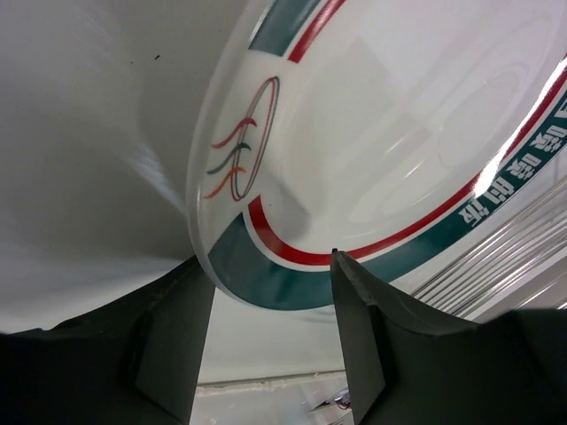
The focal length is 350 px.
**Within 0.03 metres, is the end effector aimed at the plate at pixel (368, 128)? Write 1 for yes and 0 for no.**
0

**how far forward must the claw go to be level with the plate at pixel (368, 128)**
0.023 metres

